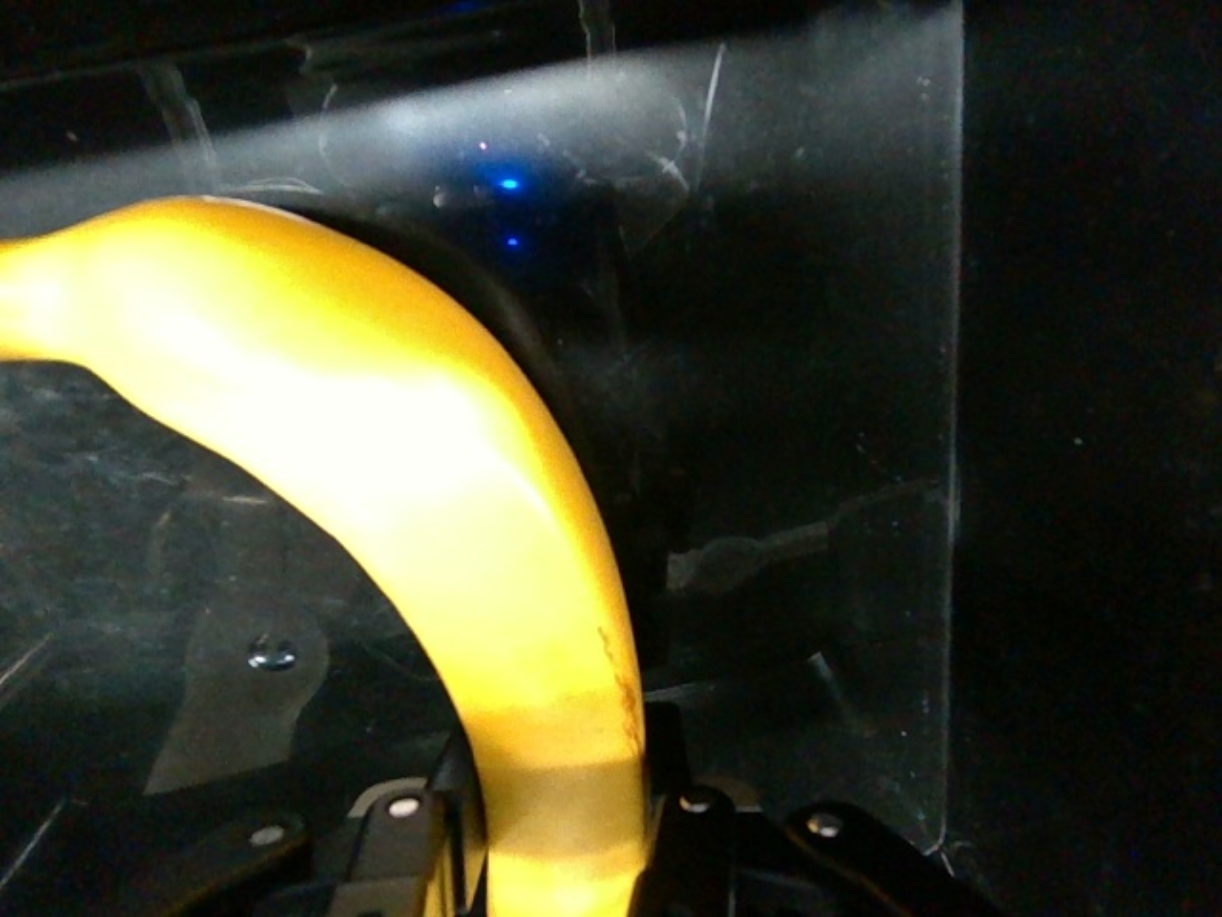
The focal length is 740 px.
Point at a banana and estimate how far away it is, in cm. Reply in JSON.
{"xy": [438, 497], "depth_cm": 9.7}
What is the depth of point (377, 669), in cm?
16.1
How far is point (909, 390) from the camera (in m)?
0.147
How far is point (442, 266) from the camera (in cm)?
12.7
